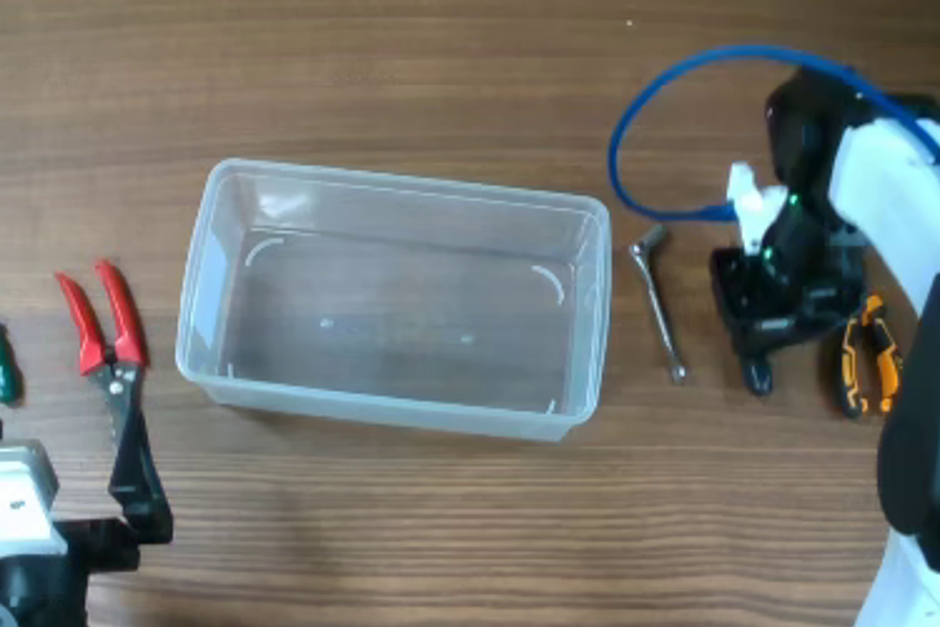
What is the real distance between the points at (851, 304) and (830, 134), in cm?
19.0
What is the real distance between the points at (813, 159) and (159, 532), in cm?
46.9
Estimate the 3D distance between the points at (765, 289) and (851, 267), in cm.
7.6
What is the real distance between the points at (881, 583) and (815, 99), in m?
0.30
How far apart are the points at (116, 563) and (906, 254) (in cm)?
49.4
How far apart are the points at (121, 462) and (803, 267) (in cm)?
47.3
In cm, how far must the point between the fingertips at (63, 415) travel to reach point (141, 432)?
5.6
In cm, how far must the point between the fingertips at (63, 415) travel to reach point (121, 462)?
7.7
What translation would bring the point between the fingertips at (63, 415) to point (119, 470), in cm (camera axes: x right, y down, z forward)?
5.0, 3.2, -5.6
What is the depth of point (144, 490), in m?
0.69
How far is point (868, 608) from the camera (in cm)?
63.3
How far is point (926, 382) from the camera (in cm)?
52.3
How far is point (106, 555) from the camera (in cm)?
70.7
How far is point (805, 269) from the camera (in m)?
0.79
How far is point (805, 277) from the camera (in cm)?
79.3
